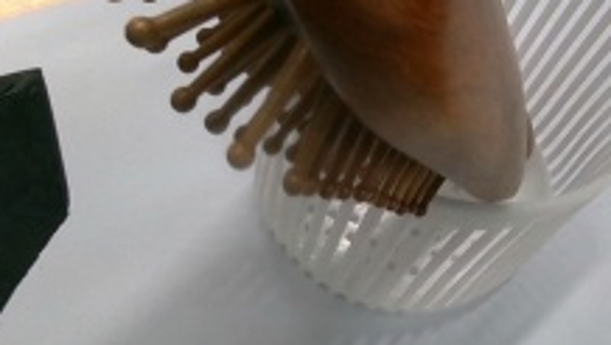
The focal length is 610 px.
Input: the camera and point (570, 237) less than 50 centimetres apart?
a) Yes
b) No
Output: a
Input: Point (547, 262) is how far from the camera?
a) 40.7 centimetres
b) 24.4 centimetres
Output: b
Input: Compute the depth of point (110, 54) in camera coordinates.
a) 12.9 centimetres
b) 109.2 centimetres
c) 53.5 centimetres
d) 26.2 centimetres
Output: d
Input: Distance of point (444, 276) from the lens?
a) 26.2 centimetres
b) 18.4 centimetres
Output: b
